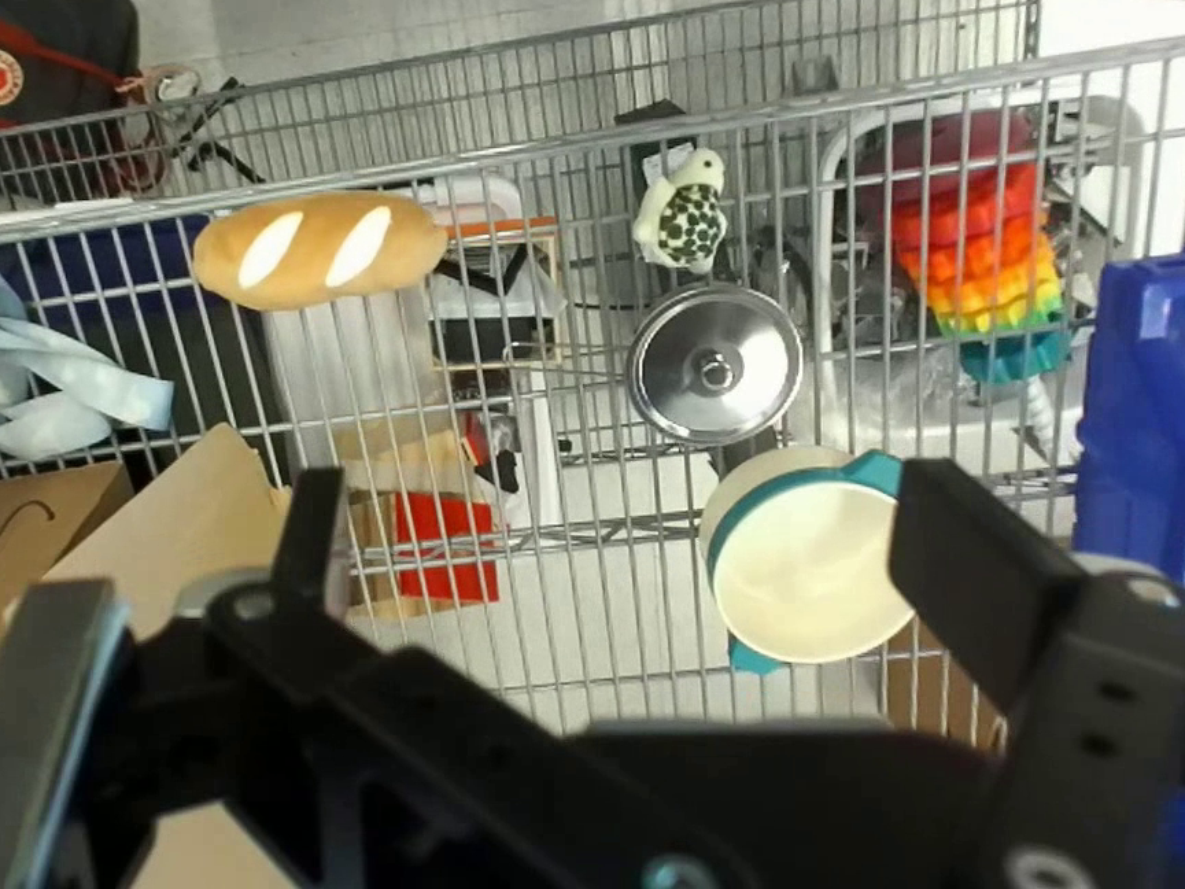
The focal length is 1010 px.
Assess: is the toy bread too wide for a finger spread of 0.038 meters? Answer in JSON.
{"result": true}
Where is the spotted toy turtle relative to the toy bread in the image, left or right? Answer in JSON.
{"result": "right"}
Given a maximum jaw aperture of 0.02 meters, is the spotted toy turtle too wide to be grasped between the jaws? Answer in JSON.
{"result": true}
